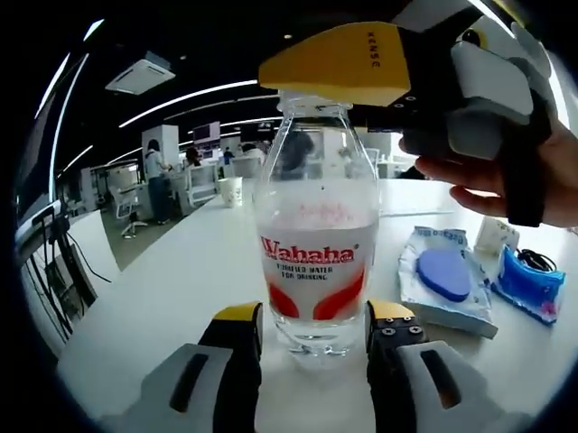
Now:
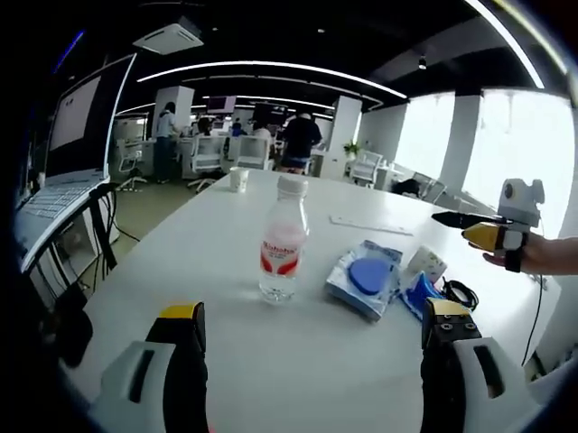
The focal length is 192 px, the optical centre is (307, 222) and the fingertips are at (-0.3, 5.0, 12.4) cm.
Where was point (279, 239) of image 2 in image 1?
[306, 232]
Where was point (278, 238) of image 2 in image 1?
[303, 231]
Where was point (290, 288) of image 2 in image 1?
[345, 336]
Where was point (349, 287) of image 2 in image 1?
[432, 299]
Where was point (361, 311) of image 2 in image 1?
[467, 330]
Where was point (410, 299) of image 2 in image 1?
[505, 287]
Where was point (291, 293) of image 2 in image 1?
[348, 345]
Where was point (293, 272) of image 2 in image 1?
[354, 307]
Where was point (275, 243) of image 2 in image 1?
[299, 241]
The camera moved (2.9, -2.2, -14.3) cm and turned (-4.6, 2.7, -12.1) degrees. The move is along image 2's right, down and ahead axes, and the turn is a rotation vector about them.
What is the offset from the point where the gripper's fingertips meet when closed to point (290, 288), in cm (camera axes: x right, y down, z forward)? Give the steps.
Match in image 1: (345, 336)
Lens distortion: too large to triangulate
Depth ≈ 24.4 cm
Right of the camera ≈ -2.3 cm
Down from the camera ≈ 8.8 cm
Offset = (right, down, depth) - fingertips = (-2.3, 8.8, 24.4) - (-0.3, 5.0, 12.4) = (-2.0, 3.8, 12.0) cm
Would the fingertips close on that exact spot? no
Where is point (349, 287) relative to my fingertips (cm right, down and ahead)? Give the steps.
Match in image 1: (432, 299)
Lens distortion: too large to triangulate
Depth ≈ 30.3 cm
Right of the camera ≈ 7.0 cm
Down from the camera ≈ 10.9 cm
Offset = (right, down, depth) - fingertips = (7.0, 10.9, 30.3) - (-0.3, 5.0, 12.4) = (7.3, 5.9, 17.9) cm
Would the fingertips close on that exact spot? no
